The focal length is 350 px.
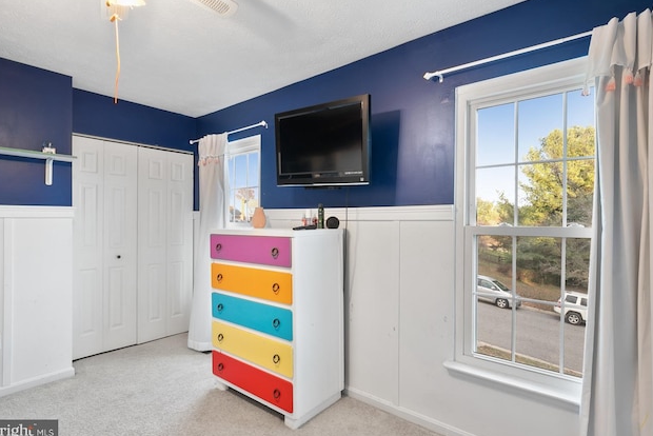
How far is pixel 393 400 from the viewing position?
225cm

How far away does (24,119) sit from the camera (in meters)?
2.54

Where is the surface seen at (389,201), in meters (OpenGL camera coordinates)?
(0.42, 0.11, -2.31)

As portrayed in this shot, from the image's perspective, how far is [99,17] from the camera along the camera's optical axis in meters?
1.94

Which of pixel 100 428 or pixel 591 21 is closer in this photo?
pixel 591 21

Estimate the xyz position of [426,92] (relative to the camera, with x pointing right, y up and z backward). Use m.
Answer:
(0.61, 0.78, -2.15)

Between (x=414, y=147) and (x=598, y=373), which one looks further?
(x=414, y=147)

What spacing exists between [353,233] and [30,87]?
8.64 ft

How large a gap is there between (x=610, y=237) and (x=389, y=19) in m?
1.55

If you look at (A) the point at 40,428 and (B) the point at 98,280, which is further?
(B) the point at 98,280

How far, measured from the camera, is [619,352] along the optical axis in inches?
57.9

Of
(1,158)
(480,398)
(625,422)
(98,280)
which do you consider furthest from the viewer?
(98,280)

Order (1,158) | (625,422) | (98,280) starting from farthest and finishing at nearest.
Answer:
1. (98,280)
2. (1,158)
3. (625,422)

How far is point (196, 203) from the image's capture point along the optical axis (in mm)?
3844

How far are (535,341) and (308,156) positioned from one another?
1.78 metres

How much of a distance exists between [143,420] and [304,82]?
2.61 meters

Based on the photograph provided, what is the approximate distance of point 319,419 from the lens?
7.09 ft

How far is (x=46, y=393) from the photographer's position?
7.96ft

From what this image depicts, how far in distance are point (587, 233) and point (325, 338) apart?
1567mm

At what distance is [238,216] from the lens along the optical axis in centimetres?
353

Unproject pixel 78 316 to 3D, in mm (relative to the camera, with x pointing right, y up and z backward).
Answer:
(-2181, -866, -3021)

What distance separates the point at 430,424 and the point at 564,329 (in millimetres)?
943

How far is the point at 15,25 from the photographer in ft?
6.65
